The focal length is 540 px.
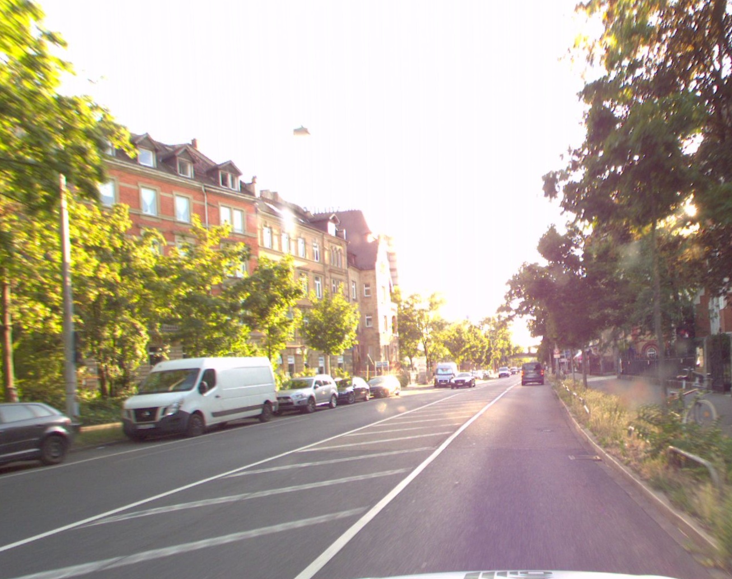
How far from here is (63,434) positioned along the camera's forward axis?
45.3 feet

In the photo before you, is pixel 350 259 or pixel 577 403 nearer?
pixel 577 403

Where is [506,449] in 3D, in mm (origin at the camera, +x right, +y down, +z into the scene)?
(2632, 2944, 9667)

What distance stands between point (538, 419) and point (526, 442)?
490cm

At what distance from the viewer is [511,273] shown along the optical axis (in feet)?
181

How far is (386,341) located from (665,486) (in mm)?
61052

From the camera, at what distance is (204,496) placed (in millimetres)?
7259

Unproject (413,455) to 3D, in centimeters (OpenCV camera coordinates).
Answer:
(89, 297, 977)

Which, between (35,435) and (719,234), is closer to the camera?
(35,435)

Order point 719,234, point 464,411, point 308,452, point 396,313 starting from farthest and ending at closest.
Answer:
point 396,313 → point 464,411 → point 719,234 → point 308,452

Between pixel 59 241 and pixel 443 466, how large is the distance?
14341mm

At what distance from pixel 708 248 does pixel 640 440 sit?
960 centimetres

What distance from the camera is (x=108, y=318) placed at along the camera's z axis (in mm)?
27219

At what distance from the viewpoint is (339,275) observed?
6010cm

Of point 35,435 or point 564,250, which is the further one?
point 564,250

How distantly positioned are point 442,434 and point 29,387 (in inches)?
654

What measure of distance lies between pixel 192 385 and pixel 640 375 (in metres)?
23.8

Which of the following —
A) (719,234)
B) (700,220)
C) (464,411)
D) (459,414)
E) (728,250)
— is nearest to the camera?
(700,220)

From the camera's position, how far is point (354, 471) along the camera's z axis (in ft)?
27.4

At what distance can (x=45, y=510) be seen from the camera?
749cm

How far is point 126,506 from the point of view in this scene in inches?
283

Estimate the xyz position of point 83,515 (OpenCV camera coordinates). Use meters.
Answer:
(-3.09, 2.58, 6.88)

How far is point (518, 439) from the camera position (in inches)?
438
